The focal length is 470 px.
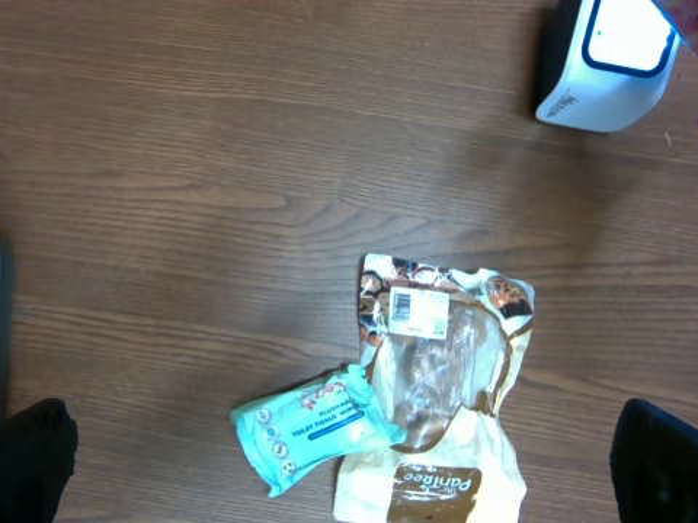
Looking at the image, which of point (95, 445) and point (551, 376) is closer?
point (95, 445)

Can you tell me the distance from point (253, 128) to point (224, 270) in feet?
0.43

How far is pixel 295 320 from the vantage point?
411mm

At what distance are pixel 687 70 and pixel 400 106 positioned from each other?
295 millimetres

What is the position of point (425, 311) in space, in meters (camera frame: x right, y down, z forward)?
(0.063, 0.042, 0.404)

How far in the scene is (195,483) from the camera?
1.263 feet

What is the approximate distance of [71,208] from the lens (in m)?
0.39

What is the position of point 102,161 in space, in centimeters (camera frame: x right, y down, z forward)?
(-21.7, -8.8, 40.1)

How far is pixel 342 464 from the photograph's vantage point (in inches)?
15.60

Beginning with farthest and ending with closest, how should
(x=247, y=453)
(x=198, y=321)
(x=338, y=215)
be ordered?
(x=338, y=215) → (x=198, y=321) → (x=247, y=453)

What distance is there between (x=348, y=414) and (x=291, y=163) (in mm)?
222

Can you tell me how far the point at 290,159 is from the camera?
42.5 cm

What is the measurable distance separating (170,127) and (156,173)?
0.146ft

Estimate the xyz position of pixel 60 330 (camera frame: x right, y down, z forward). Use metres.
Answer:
(-0.244, 0.058, 0.381)

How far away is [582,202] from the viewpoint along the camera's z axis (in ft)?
1.51

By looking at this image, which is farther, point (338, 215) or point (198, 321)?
point (338, 215)

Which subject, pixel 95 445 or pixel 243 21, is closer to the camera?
pixel 95 445

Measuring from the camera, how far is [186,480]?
0.38 m

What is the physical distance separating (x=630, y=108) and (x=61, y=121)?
1.627 ft

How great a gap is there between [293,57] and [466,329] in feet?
0.95

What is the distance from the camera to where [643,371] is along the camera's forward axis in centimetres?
45.1

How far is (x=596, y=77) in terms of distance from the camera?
40.2cm

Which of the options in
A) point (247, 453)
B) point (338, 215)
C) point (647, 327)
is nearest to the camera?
point (247, 453)
